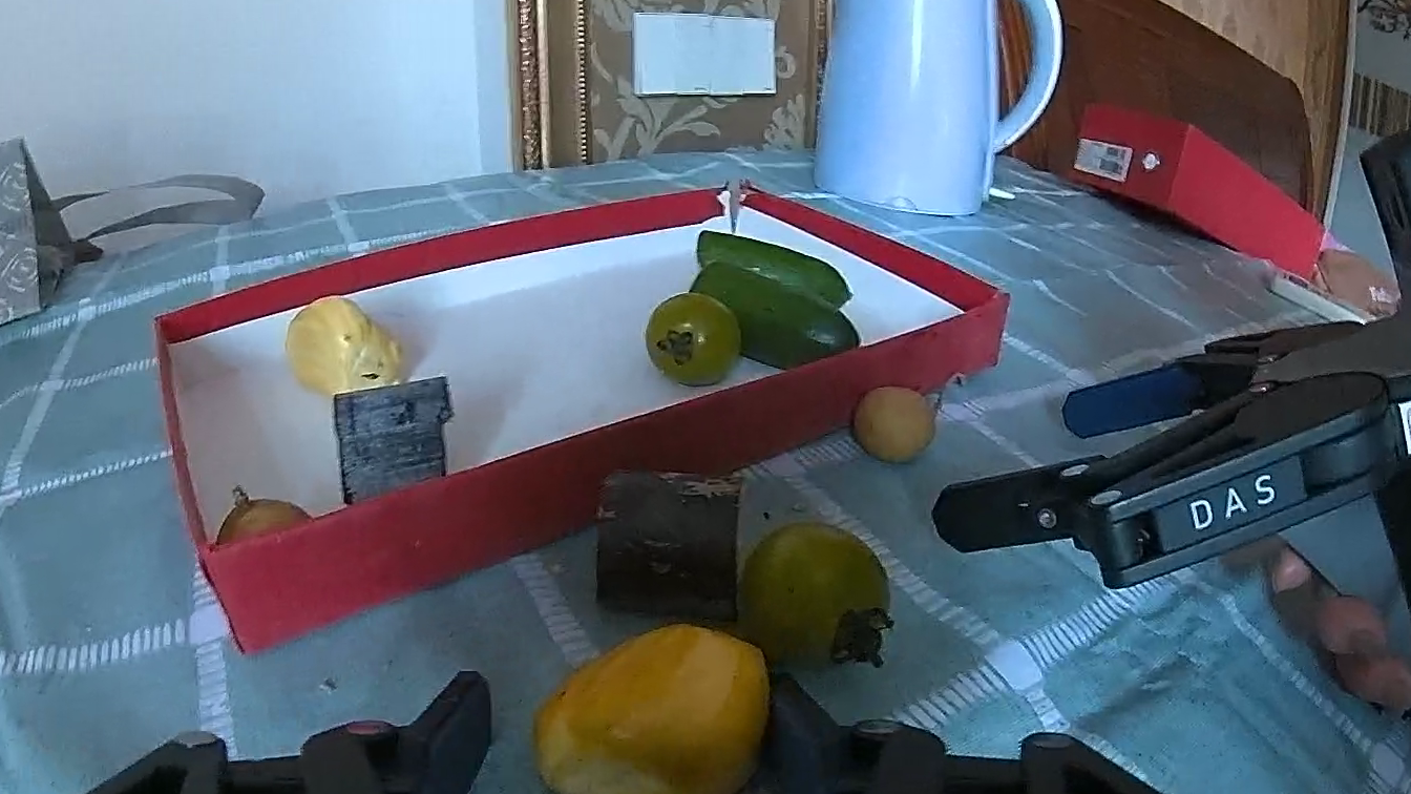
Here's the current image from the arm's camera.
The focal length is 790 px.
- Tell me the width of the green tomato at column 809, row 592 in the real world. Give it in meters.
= 0.034
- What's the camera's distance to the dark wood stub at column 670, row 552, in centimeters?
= 17.9
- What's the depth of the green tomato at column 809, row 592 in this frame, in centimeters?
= 16.6
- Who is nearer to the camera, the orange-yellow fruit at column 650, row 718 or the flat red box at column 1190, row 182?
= orange-yellow fruit
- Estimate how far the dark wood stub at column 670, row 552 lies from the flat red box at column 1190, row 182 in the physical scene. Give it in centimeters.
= 75.5
